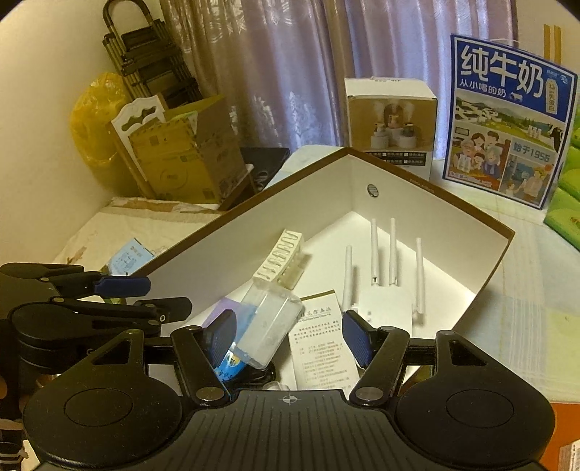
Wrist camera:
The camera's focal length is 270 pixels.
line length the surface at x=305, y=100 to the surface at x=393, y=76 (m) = 0.508
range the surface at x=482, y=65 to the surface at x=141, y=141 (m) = 1.188
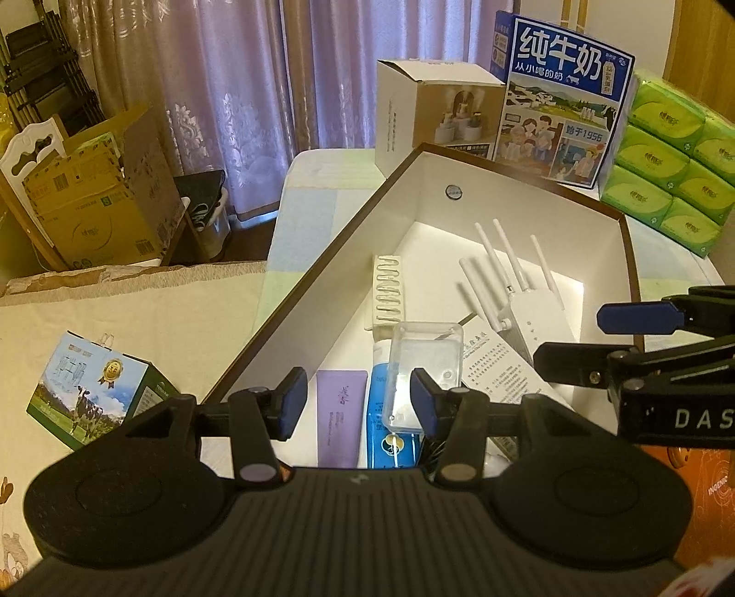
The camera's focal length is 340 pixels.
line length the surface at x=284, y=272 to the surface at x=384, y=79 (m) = 0.289
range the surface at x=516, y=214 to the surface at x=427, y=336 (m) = 0.189
